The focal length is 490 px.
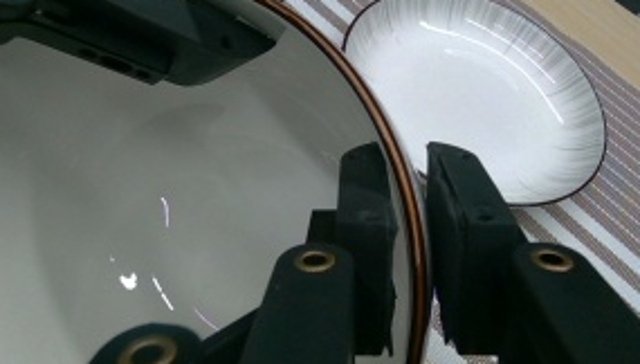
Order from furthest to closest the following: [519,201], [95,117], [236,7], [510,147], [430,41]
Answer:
[430,41], [510,147], [519,201], [95,117], [236,7]

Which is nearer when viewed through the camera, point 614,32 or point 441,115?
point 441,115

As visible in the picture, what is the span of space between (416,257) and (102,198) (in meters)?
0.107

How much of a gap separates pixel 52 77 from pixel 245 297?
74mm

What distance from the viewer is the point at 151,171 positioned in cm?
14.7

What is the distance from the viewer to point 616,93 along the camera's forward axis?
14.75 inches

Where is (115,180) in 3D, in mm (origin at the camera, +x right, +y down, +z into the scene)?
(-59, -1, 147)

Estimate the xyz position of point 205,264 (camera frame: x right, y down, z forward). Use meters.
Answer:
(-0.031, 0.023, 0.141)

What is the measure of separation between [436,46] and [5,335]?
1.010 feet

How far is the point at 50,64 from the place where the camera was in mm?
124

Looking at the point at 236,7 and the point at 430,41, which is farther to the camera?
the point at 430,41

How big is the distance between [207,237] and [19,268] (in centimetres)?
4.9

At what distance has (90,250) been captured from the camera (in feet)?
0.480

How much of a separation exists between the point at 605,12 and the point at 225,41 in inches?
18.29

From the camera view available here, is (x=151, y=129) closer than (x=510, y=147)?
Yes

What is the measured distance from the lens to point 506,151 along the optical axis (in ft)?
1.024

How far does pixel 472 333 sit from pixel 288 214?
0.240 ft

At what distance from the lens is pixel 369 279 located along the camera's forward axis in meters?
0.066

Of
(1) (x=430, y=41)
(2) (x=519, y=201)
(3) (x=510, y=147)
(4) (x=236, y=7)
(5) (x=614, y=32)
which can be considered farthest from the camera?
(5) (x=614, y=32)

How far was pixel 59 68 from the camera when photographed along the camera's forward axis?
0.125 m

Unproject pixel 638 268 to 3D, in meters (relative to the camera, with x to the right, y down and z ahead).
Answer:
(0.200, 0.055, 0.293)

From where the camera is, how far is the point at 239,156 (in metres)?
0.137

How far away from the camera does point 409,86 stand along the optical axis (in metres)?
0.327
